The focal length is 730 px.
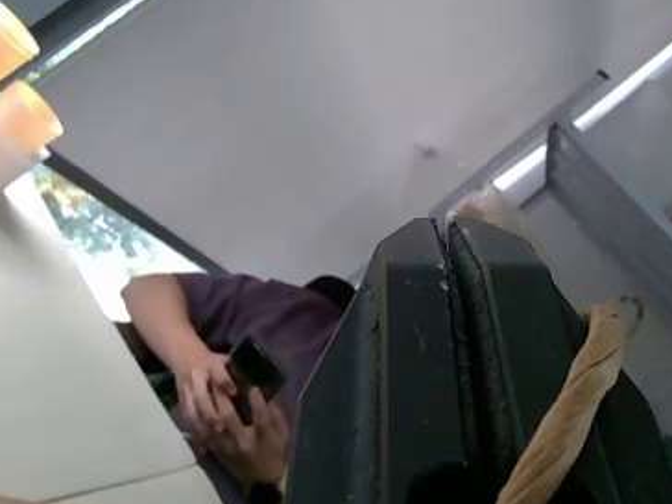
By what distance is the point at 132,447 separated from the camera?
0.602 metres

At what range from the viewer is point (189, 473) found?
2.217 ft

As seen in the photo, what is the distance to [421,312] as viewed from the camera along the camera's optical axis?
7.1 centimetres

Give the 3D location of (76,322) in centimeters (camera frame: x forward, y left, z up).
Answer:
(67.4, 23.3, -6.2)

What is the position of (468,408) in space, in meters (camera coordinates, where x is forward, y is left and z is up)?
(0.065, -0.012, -0.014)

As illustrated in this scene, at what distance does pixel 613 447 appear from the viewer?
6.0cm

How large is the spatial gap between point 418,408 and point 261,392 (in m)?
0.940

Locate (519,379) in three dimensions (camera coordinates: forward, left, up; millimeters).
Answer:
(63, -16, -11)

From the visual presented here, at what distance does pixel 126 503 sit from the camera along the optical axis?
0.532 meters

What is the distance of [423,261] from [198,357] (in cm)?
99.4

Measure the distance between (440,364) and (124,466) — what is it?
0.555m

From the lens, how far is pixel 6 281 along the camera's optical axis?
0.599 metres

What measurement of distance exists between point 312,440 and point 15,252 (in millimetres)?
648

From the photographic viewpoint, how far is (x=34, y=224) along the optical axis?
2.397 feet

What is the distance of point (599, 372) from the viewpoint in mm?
63

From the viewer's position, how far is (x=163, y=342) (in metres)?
1.104

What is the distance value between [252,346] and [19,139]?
43.5 centimetres

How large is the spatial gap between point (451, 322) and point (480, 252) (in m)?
0.010
